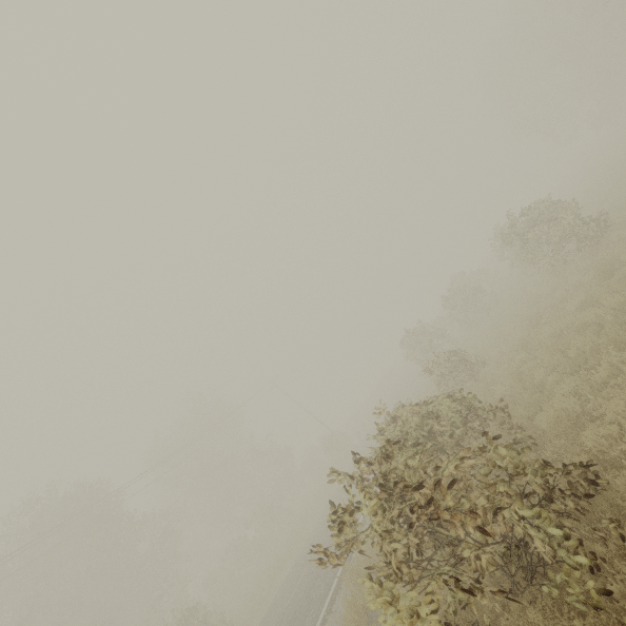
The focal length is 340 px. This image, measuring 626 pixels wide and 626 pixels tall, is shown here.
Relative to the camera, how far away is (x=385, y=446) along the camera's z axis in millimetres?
5404

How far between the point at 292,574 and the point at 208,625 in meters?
5.25

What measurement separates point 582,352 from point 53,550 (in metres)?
30.8

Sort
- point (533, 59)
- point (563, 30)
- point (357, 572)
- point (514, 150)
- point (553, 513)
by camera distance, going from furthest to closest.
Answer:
point (514, 150)
point (533, 59)
point (563, 30)
point (357, 572)
point (553, 513)

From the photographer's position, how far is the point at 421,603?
4009 millimetres

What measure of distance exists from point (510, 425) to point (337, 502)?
14.5 m

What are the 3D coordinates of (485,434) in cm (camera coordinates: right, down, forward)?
(244, 172, 475)

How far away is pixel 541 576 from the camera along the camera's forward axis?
474 cm

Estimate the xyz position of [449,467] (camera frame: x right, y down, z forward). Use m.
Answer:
(1.73, 1.95, 4.26)

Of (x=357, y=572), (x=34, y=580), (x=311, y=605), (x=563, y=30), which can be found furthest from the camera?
(x=563, y=30)

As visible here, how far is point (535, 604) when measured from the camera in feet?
13.8

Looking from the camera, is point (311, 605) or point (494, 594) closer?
point (494, 594)

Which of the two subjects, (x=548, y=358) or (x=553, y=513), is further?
(x=548, y=358)

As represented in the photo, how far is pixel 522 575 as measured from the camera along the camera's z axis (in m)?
4.81

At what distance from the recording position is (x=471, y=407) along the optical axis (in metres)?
7.61

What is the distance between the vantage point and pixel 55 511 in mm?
23012

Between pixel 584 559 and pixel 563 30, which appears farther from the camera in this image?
pixel 563 30

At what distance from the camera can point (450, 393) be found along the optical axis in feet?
35.3

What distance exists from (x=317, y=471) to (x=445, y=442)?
3204 centimetres

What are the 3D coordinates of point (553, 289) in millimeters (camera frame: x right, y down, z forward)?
(10319, -1018, 14304)
